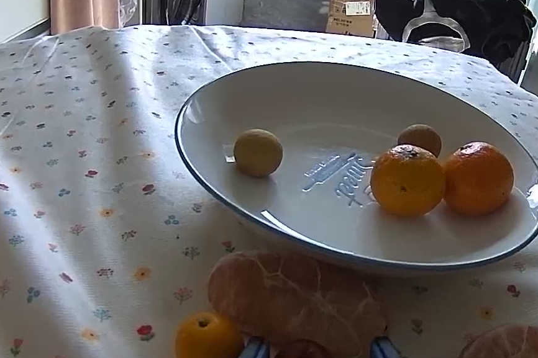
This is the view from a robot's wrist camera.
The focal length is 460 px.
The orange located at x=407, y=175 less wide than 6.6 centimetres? yep
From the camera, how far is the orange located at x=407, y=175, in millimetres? 236 millimetres
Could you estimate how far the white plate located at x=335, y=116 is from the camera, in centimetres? 31.3 centimetres
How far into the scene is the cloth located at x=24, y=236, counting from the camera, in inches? 7.5 inches
